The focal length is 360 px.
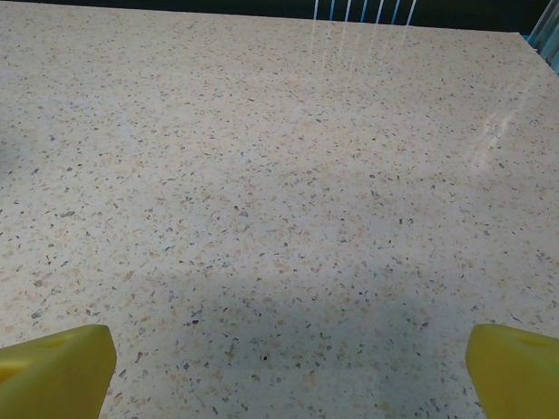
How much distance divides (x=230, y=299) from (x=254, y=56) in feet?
0.80

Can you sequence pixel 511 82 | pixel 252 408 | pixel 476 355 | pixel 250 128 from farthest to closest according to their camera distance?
1. pixel 511 82
2. pixel 250 128
3. pixel 252 408
4. pixel 476 355

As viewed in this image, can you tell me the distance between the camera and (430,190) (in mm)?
233

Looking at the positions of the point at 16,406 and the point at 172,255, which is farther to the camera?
the point at 172,255

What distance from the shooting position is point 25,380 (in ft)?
0.22

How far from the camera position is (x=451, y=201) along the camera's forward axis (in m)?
0.23

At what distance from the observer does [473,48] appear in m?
0.37

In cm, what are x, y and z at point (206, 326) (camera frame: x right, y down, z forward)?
(-3.5, 5.6, 16.8)

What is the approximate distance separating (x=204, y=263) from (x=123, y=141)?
118mm

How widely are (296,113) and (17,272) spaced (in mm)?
206

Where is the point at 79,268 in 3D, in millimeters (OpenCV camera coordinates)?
(-104, 31, 184)

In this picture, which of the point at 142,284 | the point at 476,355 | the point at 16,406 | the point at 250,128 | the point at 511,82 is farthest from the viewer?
the point at 511,82

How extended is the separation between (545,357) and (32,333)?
19.2 cm

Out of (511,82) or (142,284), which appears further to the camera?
(511,82)

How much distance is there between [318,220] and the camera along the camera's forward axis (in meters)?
0.21

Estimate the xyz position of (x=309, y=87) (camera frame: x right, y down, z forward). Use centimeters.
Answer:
(2.6, -10.4, 30.4)

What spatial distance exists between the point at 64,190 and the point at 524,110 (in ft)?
1.18

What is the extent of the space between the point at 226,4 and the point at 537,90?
1.105 feet

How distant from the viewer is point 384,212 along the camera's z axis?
0.717 feet

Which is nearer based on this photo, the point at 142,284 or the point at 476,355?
the point at 476,355

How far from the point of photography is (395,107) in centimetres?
29.2

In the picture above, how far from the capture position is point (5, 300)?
0.17m

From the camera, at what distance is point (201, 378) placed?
0.503ft
